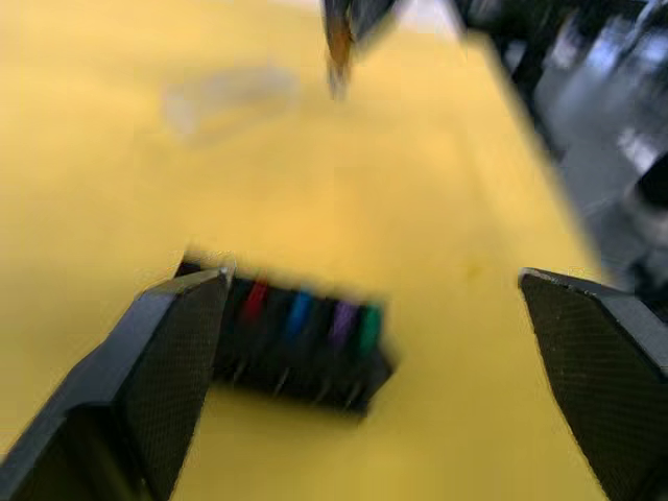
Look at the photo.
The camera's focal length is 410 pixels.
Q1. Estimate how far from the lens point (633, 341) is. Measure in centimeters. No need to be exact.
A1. About 7 cm

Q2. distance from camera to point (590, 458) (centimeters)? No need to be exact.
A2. About 7 cm

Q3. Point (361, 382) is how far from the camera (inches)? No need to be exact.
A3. About 6 in

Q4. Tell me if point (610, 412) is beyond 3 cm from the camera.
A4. Yes

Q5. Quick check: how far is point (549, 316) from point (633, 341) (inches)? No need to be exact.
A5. About 1 in

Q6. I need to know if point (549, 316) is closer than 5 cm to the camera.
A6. No

